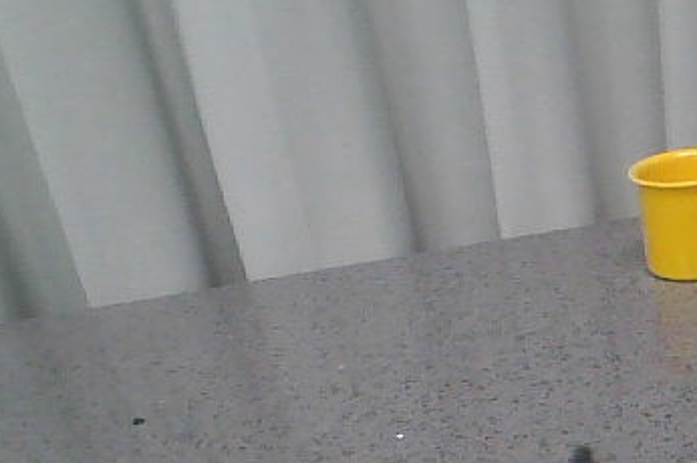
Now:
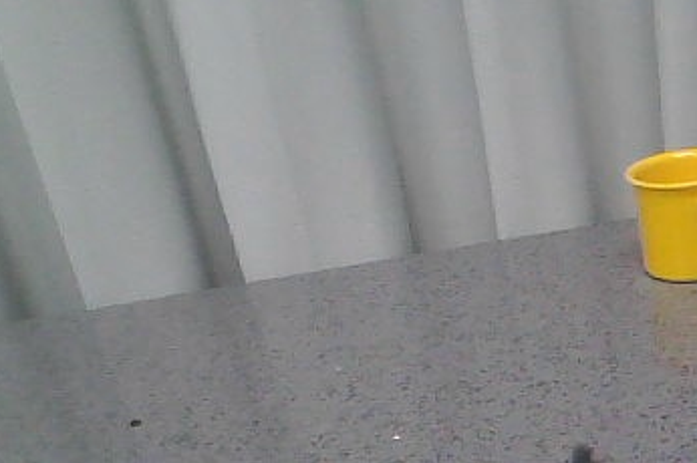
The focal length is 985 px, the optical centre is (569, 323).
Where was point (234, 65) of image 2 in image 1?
[237, 63]
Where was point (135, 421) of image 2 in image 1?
[138, 419]
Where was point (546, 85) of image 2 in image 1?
[549, 84]
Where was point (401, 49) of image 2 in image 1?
[404, 48]
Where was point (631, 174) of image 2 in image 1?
[634, 173]
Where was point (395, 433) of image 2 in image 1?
[399, 432]
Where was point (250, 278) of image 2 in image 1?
[253, 277]
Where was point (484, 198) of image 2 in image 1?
[487, 197]
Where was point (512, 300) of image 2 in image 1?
[515, 299]
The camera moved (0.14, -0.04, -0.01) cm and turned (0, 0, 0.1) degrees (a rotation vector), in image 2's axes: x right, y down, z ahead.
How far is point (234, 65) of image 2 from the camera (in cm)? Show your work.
Match in image 1: (237, 63)
Lens distortion: small
With the camera's turn undone = (237, 63) rotated by (0, 0, -0.1) degrees = (237, 64)
Shift in x = 237 - 234 = 3 px, too small to triangulate
Estimated depth ~ 68.9 cm
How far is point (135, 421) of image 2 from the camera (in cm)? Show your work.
Match in image 1: (138, 419)
Lens distortion: small
With the camera's turn undone = (138, 419) rotated by (0, 0, -0.1) degrees = (138, 420)
Shift in x = 138 - 135 = 3 px, too small to triangulate
Estimated depth ~ 56.9 cm
